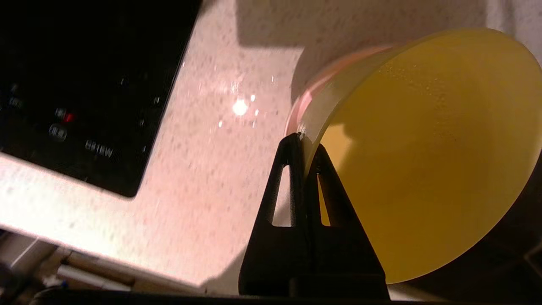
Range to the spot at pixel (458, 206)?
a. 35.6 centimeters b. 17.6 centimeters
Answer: b
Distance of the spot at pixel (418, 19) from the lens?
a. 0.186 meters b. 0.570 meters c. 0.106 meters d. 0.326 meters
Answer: a
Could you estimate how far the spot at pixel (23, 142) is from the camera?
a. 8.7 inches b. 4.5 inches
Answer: a
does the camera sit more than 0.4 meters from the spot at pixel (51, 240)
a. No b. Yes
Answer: a
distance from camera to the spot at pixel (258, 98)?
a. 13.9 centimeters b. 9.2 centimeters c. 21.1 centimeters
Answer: c
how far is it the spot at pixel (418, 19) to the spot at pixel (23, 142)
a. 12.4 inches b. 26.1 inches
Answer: a
